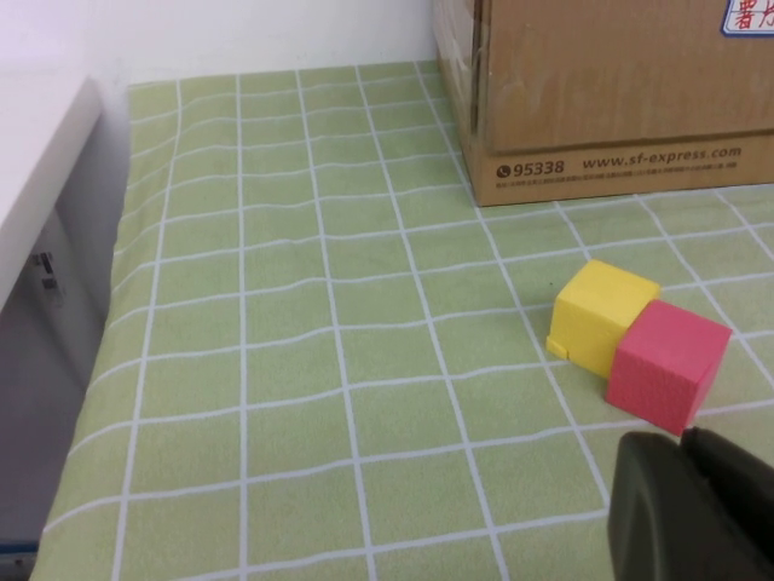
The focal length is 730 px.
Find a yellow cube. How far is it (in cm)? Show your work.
Pixel: (602, 299)
Opposite edges: (574, 363), (621, 270)
Span in the image = √((621 - 574)² + (363 - 270)²) = 104 px
Physical span ≈ 4.8 cm
Distance = focal length × physical span / span in the image = 730 × 4.8 / 104 = 33.7 cm
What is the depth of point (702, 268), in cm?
39.8
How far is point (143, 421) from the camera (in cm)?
33.2
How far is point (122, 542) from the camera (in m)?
0.287
